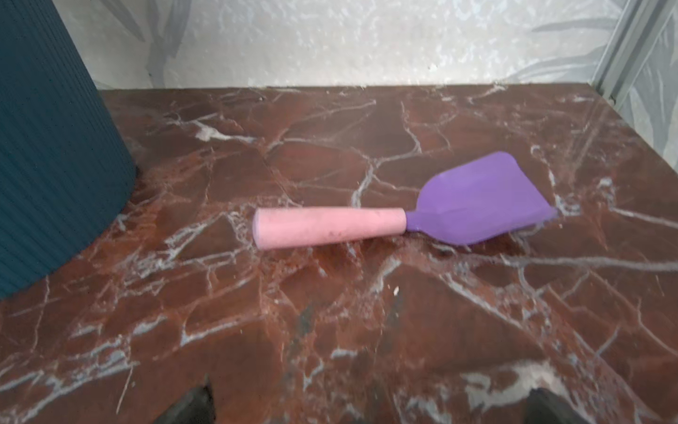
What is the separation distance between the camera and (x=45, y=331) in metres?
0.204

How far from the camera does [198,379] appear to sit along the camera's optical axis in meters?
0.175

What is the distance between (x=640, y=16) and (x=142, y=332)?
54.9cm

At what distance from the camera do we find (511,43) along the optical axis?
390 millimetres

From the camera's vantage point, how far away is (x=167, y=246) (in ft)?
0.796

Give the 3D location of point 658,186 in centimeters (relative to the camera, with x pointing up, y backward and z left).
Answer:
(2.0, -24.1, -26.4)

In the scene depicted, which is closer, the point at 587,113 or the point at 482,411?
the point at 482,411

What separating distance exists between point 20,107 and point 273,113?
0.679 feet

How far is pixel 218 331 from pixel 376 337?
0.093 m

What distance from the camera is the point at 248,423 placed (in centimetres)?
15.8

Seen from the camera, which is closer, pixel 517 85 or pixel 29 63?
pixel 29 63

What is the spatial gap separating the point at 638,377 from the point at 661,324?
40mm

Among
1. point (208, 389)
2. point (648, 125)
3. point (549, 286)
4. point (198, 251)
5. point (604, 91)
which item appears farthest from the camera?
point (604, 91)

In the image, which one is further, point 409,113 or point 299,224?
point 409,113

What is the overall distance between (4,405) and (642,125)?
1.952 ft

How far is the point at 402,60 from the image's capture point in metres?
0.418

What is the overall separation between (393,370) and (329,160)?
186mm

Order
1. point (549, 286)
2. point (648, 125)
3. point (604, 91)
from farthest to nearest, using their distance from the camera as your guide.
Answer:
point (604, 91)
point (648, 125)
point (549, 286)

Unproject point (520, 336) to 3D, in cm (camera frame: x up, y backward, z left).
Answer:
(-6.7, -17.2, -10.5)

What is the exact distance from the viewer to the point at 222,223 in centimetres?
25.5

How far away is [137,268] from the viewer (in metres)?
0.231

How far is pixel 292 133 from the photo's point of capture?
1.102 ft

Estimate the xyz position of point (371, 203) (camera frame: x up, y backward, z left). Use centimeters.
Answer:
(0.6, -25.7, -2.8)
